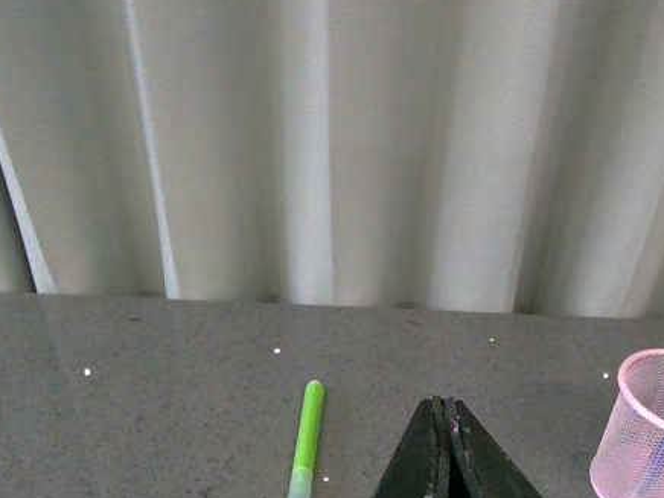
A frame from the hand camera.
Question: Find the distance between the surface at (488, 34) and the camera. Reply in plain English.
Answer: The surface at (488, 34) appears at a camera distance of 50.6 cm.

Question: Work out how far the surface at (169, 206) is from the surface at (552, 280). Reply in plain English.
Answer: A straight line from the surface at (169, 206) to the surface at (552, 280) would be 40.8 cm long.

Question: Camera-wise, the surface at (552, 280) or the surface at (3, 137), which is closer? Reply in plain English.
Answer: Looking at the surface at (552, 280) and the surface at (3, 137), what sits nearer the lens is the surface at (3, 137).

